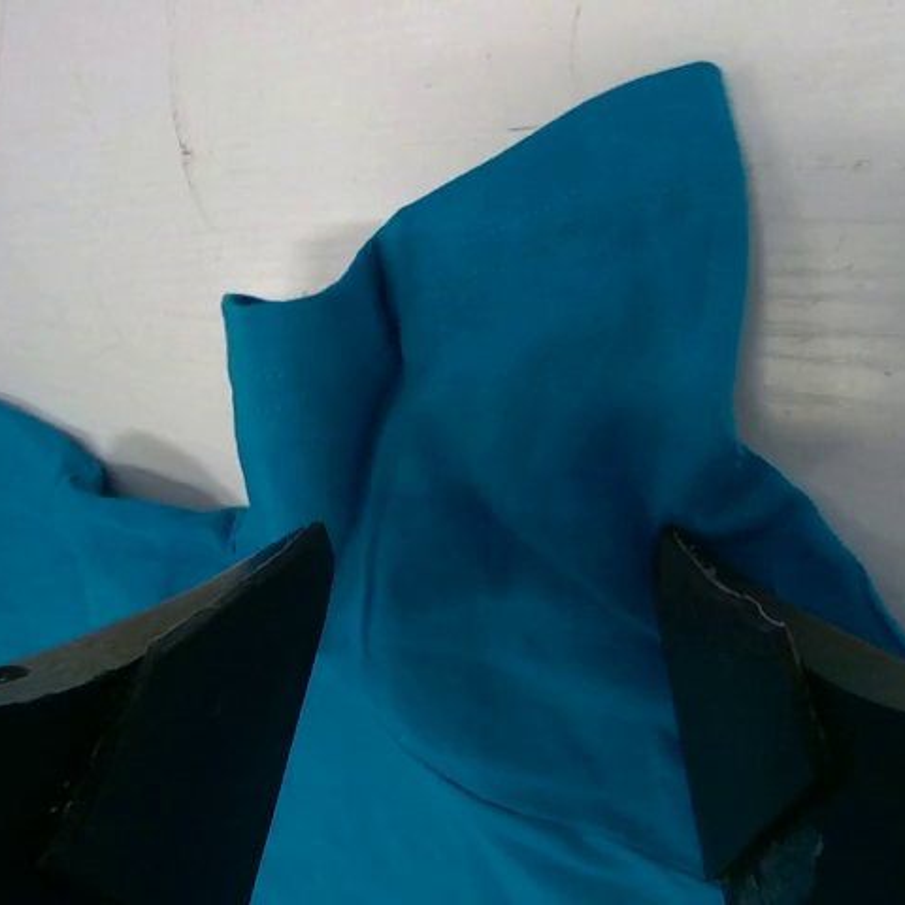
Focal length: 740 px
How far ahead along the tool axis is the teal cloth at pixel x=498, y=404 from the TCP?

25 millimeters.

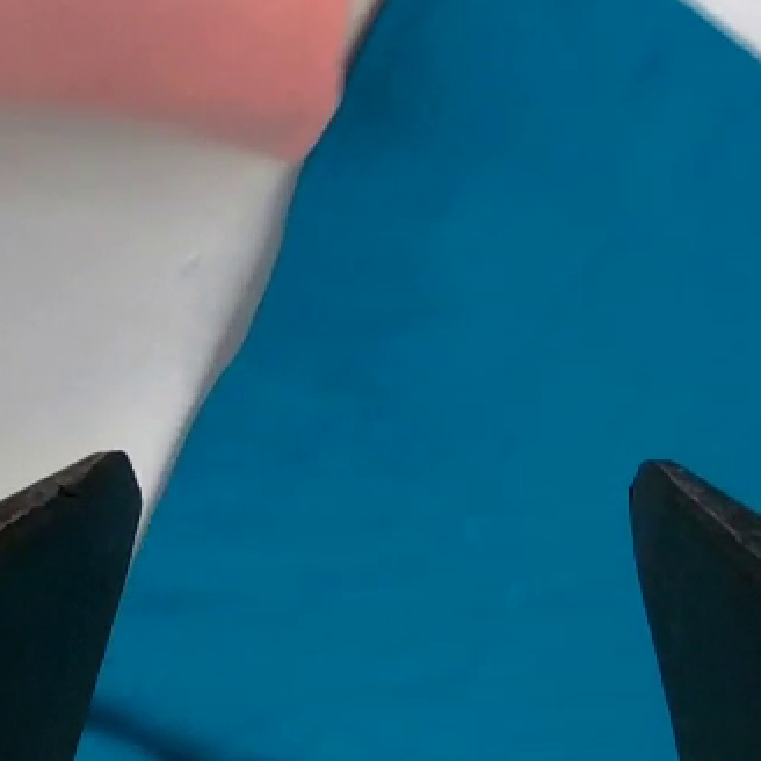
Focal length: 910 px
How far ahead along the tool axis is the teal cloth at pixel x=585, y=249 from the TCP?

92 millimeters.

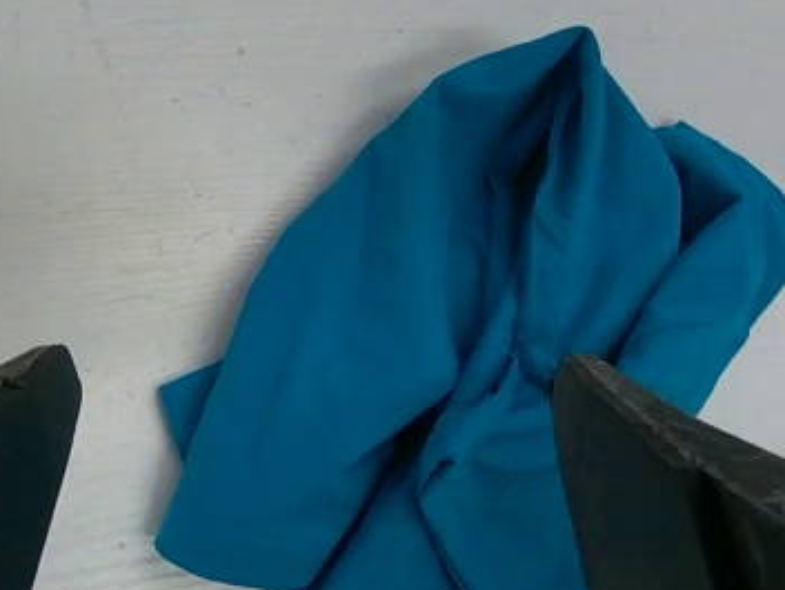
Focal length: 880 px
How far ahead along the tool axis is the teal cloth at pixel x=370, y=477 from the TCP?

59 millimeters.

